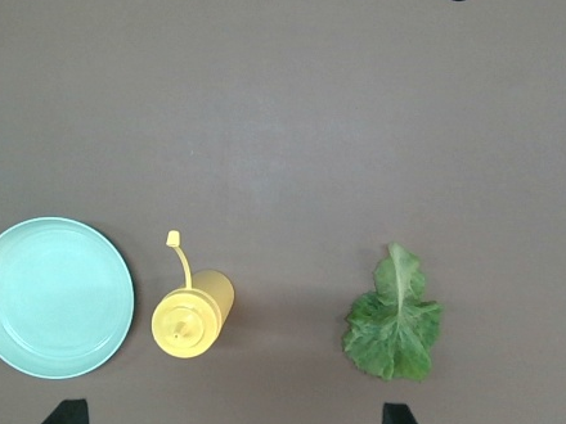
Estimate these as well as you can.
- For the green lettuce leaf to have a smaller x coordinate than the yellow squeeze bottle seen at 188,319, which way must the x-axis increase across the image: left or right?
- left
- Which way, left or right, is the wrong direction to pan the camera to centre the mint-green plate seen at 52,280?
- right
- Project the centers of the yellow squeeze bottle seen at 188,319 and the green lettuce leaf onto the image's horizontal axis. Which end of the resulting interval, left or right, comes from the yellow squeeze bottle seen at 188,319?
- left
